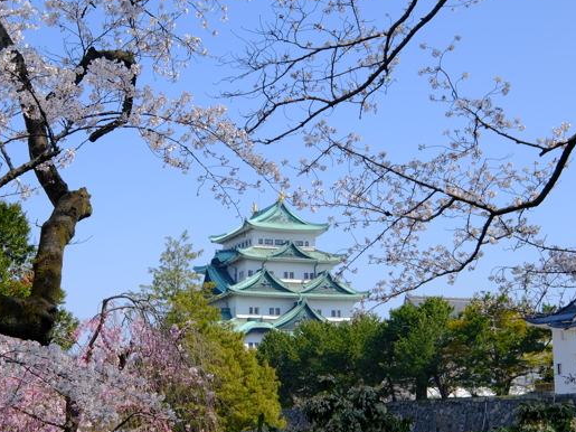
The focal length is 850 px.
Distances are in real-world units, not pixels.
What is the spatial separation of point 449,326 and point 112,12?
31374 mm

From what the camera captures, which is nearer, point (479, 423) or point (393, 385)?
point (479, 423)

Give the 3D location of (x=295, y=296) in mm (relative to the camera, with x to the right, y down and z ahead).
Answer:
(471, 5136, 54487)

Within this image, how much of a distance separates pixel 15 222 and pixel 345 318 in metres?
34.0

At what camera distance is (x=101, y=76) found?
14.7 feet

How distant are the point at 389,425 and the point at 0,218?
2253cm

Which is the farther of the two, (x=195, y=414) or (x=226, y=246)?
(x=226, y=246)

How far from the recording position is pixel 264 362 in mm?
31923

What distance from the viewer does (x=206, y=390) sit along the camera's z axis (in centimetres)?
1078

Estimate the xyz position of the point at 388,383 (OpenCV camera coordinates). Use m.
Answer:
(4.18, 7.02, 35.90)

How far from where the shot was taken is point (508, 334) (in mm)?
33282

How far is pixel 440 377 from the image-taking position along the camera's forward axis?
34992 millimetres

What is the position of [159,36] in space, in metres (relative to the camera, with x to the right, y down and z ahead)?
(-0.82, -1.14, 5.37)

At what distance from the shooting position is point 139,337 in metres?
8.94

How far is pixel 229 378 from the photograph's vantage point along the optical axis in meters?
22.2

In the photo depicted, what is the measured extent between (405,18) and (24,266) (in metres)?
22.6

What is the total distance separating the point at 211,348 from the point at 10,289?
407 inches

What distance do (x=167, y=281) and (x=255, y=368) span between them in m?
4.54

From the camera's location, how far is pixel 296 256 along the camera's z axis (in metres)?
57.1

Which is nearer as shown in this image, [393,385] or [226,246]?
[393,385]

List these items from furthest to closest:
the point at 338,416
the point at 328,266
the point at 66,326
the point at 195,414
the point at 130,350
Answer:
the point at 328,266 > the point at 66,326 > the point at 195,414 > the point at 130,350 > the point at 338,416

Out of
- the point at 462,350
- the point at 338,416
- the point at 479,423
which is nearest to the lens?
the point at 338,416

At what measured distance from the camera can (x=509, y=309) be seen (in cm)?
657
